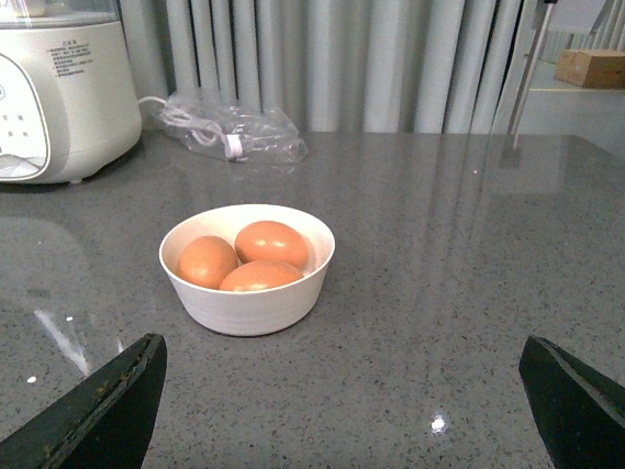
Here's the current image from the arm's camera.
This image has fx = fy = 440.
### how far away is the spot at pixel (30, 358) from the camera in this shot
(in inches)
10.3 in

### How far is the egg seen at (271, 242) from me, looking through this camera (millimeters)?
318 mm

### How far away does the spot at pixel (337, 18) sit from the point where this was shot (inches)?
25.4 in

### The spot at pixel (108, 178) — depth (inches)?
20.4 in

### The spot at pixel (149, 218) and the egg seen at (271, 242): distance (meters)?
0.177 m

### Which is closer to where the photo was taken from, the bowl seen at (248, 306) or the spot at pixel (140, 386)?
the spot at pixel (140, 386)

